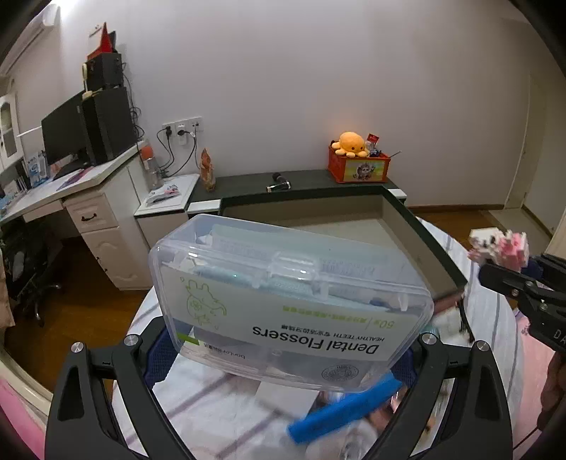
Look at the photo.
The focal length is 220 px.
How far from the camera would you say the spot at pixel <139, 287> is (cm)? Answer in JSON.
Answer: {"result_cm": 107.6}
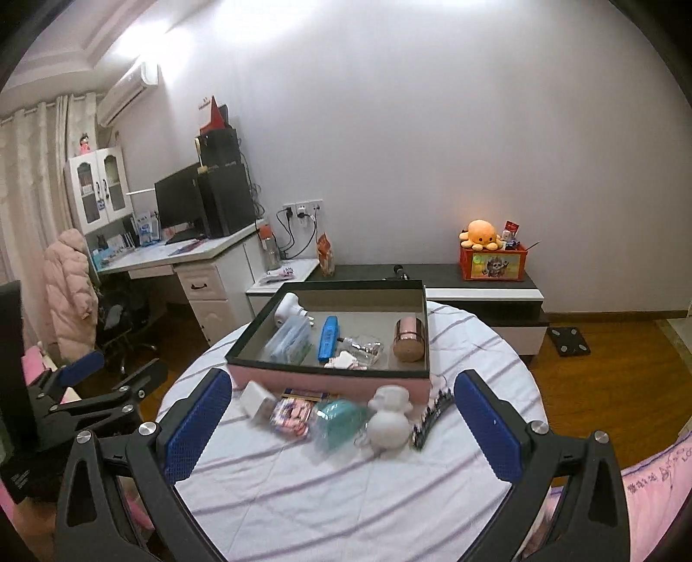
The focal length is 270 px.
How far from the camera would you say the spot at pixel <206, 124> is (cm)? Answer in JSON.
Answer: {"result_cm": 106.0}
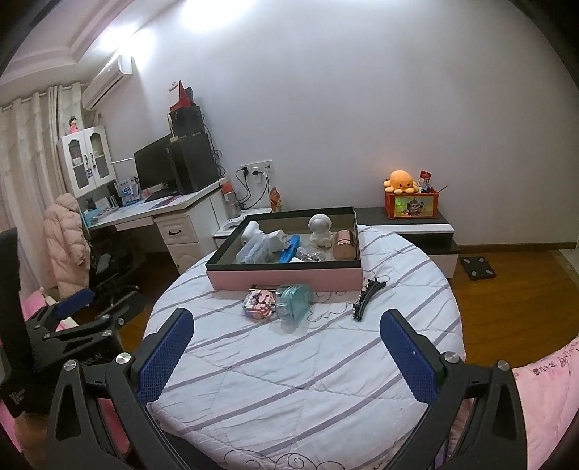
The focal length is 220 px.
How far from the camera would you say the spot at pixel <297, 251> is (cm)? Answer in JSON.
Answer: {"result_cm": 45.1}
